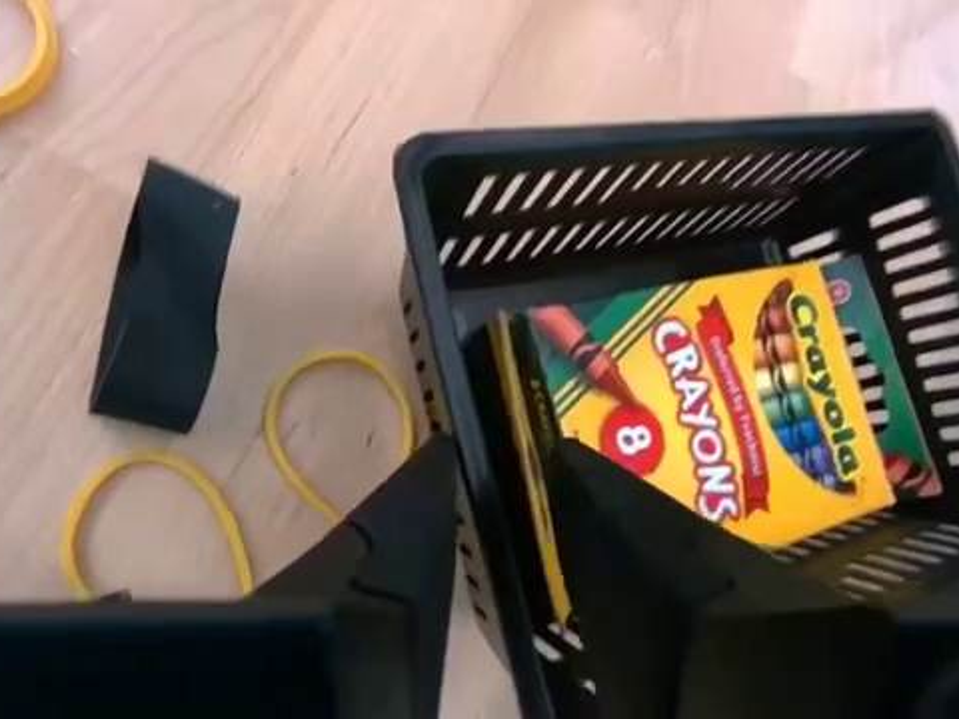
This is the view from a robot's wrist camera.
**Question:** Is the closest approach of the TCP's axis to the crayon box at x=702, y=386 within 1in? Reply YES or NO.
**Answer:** NO

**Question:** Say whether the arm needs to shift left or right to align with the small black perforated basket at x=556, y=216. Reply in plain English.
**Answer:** For alignment with the small black perforated basket at x=556, y=216, the direction of travel is right.

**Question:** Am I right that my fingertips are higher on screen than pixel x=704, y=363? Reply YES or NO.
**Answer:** NO.

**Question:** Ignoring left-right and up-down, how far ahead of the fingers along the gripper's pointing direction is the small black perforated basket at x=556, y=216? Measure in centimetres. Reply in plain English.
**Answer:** The fingertips would draw level with the small black perforated basket at x=556, y=216 after a forward move of 5.3cm.

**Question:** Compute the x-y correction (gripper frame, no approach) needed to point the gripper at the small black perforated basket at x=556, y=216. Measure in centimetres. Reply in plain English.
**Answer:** The sideways and vertical offset from the gripper's axis to the small black perforated basket at x=556, y=216 is 1.4cm right and 3.4cm up.

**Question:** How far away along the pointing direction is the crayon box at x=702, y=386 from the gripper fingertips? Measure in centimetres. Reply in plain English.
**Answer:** Projected onto the approach axis, the distance from the fingertips to the crayon box at x=702, y=386 comes to 5.3cm.

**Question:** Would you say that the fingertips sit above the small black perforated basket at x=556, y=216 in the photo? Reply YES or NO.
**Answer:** NO.

